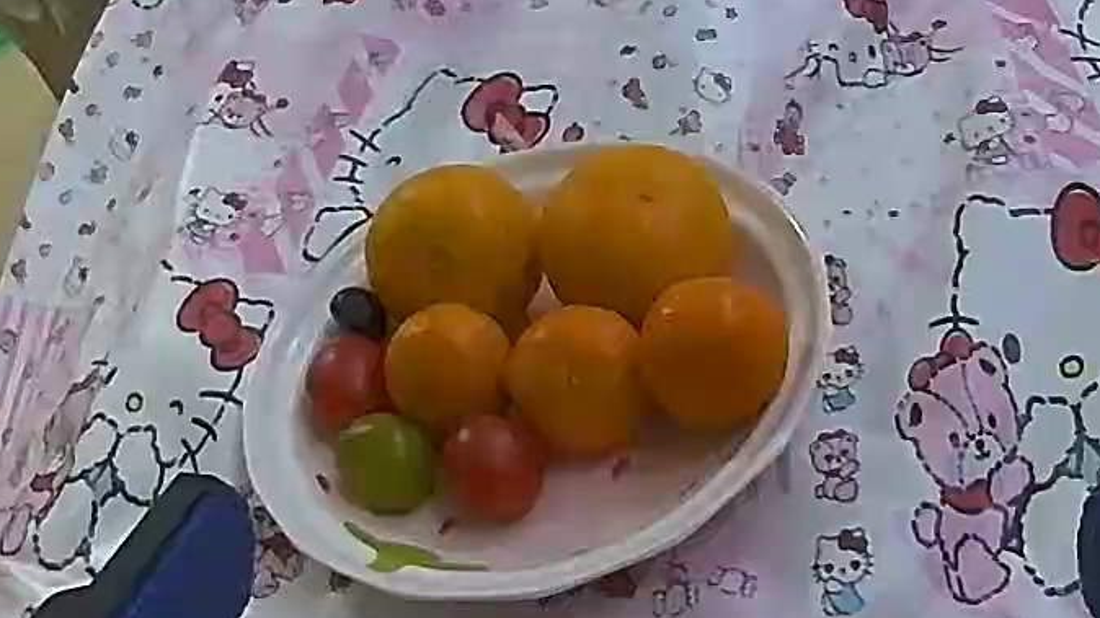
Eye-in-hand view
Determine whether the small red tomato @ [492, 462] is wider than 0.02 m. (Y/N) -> Y
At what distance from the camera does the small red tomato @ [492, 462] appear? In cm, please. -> 28.8 cm
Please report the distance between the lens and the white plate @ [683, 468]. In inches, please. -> 11.4 in
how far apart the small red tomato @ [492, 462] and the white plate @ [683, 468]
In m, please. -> 0.056 m
